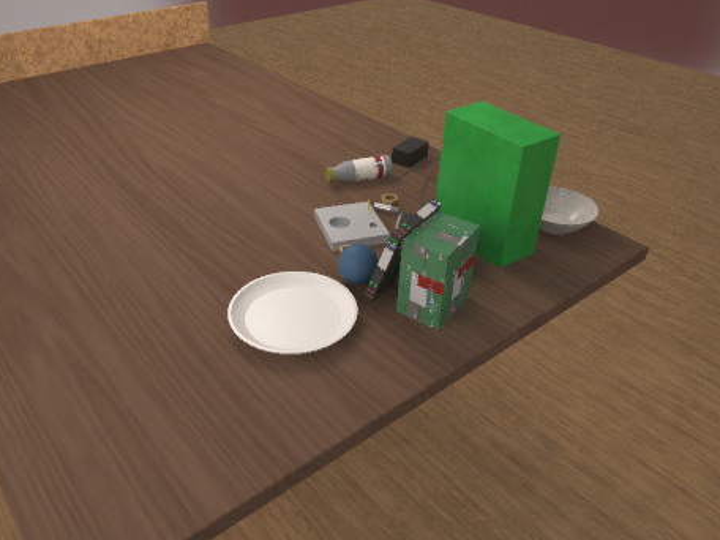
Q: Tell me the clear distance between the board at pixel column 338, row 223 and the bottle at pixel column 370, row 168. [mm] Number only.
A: 98
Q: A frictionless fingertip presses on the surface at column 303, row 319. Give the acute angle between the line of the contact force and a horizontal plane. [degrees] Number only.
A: 90
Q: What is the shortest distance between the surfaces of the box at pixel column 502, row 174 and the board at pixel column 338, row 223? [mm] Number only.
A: 100
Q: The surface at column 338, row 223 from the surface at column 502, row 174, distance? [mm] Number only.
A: 326
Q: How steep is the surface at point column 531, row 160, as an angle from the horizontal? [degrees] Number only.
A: 90
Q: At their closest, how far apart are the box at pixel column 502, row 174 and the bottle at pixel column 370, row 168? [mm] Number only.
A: 187
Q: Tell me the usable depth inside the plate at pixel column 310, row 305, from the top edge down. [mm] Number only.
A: 15
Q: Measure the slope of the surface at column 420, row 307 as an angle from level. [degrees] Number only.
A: 90
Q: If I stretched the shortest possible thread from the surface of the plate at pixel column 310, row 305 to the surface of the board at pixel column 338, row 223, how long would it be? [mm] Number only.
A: 100
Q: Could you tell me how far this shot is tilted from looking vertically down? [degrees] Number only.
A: 55
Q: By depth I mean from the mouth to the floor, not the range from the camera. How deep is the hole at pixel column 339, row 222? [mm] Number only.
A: 14
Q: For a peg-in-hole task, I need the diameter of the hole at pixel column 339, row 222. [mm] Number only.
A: 40
